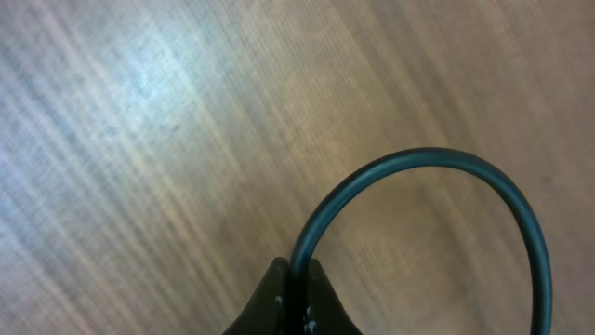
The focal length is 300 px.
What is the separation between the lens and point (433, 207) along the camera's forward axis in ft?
0.467

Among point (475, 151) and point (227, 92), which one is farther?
point (475, 151)

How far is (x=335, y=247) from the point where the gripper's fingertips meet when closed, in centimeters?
3.5

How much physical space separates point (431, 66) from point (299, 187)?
0.089 m

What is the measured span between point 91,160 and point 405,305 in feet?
0.456

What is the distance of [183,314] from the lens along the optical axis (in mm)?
107

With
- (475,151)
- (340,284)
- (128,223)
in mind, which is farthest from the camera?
(475,151)

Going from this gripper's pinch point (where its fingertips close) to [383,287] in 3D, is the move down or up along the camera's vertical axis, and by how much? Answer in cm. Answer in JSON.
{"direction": "down", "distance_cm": 1.8}

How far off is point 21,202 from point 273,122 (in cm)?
8.7

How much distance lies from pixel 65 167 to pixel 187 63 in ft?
0.177

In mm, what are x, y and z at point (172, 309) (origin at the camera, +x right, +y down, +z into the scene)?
(-45, 50, 106)

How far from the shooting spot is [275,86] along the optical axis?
121mm

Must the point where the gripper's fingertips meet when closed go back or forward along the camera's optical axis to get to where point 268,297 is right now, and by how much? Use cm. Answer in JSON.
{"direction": "back", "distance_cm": 2.7}

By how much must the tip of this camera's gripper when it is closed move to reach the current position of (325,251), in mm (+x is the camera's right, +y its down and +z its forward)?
(13, 1, 29)

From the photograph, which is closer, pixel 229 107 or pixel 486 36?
pixel 229 107

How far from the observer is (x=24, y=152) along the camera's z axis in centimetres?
9.5

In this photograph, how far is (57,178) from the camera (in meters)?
0.097

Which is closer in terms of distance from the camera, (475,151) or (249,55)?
(249,55)

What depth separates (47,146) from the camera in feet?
0.317

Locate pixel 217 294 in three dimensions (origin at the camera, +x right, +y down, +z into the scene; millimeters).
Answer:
(-30, 47, 111)

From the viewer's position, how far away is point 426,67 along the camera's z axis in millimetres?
144

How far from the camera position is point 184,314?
10.7 cm

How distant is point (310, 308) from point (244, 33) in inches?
3.99

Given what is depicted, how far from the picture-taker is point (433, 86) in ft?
0.475

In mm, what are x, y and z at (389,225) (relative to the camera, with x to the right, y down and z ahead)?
(41, 25, 134)

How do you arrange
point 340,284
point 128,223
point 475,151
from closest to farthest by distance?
1. point 128,223
2. point 340,284
3. point 475,151

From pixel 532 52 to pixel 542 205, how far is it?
3.36 inches
